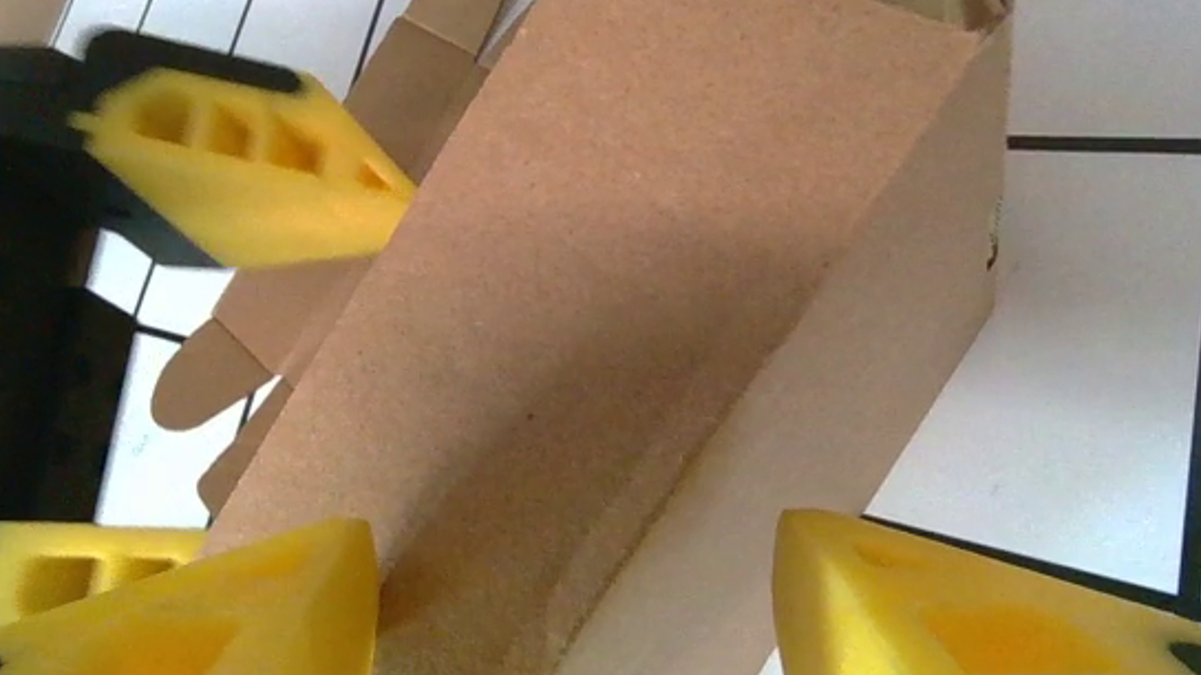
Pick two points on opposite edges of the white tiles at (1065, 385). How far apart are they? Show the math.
Physical size ≈ 9.6 cm
Opposite edges: (1021, 553), (1127, 154)
Apparent size = √((1127 - 1021)² + (553 - 154)²) = 413 px
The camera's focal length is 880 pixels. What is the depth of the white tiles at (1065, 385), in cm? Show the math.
Depth = focal length × physical size / apparent size = 880 × 9.6 / 413 = 20.5 cm
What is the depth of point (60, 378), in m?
0.175
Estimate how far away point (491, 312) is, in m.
0.097
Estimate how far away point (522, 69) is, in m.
0.103
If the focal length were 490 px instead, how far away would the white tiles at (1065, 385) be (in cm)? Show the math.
Depth = focal length × physical size / apparent size = 490 × 9.6 / 413 = 11.4 cm
